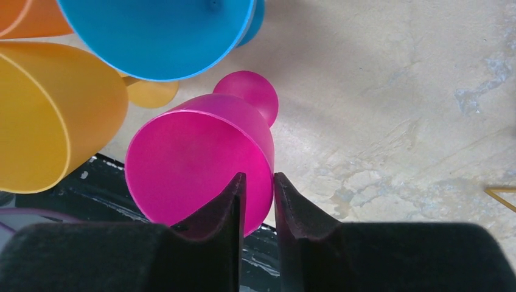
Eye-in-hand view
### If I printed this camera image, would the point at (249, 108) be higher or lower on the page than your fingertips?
higher

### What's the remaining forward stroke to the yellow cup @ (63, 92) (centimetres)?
2.5 cm

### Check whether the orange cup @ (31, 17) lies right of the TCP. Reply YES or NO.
NO

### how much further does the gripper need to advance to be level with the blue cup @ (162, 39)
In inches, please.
2.4 in

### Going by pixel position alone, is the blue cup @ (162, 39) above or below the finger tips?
above

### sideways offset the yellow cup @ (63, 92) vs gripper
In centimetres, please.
left 10.1 cm

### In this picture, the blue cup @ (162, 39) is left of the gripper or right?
left

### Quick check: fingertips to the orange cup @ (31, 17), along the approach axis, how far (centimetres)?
3.8 cm

